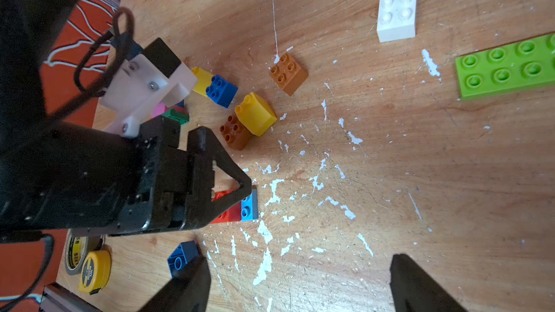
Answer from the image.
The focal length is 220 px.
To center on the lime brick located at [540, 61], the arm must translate right.
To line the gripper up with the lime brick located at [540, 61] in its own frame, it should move 16.5 cm right and 6.6 cm up.
